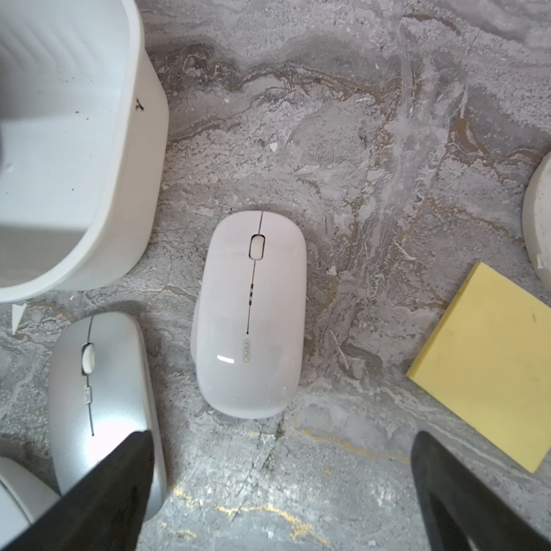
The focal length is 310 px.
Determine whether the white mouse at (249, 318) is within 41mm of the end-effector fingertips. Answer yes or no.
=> no
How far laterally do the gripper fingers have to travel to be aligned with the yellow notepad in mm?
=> From here, 122mm right.
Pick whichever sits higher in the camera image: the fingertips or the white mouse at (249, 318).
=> In the camera image, the white mouse at (249, 318) appears higher than the fingertips.
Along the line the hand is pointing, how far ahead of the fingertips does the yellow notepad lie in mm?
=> Around 69mm forward.
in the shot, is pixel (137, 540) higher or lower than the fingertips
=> Pixel (137, 540) is lower in the shot.
